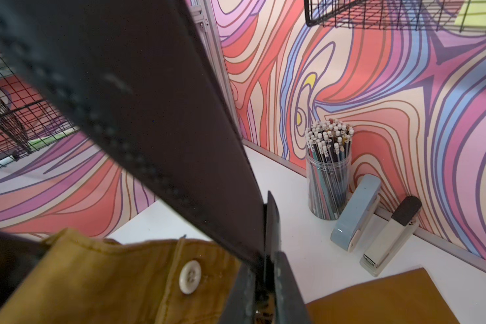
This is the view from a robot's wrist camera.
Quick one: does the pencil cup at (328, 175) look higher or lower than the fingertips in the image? Higher.
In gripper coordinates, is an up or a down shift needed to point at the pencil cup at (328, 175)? Down.
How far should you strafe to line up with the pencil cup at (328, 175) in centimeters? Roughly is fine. 11 centimeters right.
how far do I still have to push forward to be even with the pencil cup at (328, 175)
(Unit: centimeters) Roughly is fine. ~28 centimeters.
